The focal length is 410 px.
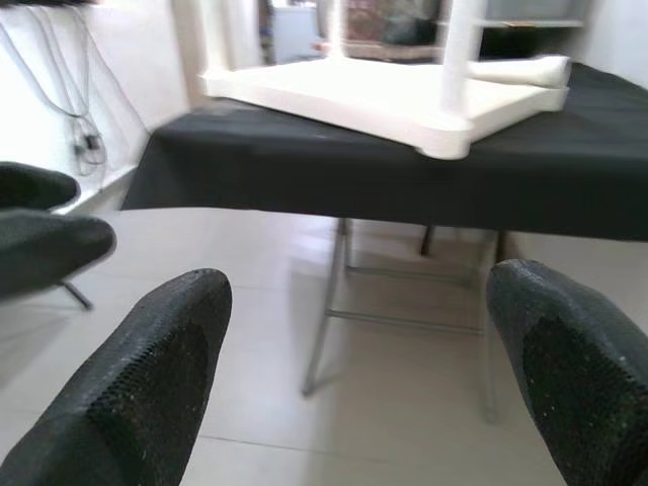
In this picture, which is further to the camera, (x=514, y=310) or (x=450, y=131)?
(x=450, y=131)

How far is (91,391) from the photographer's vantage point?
5.9 cm

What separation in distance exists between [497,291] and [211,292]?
0.065 meters

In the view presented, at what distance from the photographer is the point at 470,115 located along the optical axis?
1.609ft

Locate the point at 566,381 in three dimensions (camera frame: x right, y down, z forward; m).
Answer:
(0.042, 0.024, 0.069)

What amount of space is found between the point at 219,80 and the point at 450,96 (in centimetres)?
44.8

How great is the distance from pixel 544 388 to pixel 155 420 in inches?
2.69

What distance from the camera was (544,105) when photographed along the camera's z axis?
642 mm

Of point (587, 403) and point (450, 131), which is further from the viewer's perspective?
point (450, 131)

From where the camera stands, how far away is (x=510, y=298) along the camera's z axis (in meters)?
0.089

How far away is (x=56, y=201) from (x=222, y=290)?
0.589ft

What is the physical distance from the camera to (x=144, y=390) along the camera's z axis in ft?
0.204

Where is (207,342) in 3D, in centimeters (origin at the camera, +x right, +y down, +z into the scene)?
(-2.4, 2.1, 8.4)

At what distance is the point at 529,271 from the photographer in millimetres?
87

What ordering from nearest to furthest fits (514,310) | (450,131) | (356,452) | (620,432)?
(620,432)
(514,310)
(450,131)
(356,452)

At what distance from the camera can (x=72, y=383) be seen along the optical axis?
0.061 m

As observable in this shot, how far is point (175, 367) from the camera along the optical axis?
0.231 ft

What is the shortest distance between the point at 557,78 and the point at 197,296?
706 mm

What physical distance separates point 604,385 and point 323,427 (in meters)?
0.956

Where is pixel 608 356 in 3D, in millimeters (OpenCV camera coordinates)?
(44, 18, 62)

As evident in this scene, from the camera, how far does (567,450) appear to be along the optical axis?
6.9 cm

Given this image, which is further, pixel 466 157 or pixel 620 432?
pixel 466 157

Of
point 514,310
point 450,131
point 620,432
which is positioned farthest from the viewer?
point 450,131
